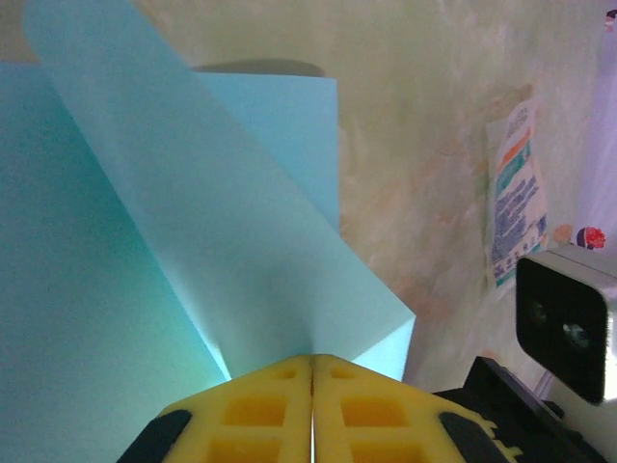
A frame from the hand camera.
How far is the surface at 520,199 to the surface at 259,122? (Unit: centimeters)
22.6cm

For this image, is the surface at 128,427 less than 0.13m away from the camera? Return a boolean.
true

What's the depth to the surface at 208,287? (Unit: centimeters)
7.7cm

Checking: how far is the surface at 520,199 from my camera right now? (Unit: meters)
0.257m

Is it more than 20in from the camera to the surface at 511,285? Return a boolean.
false

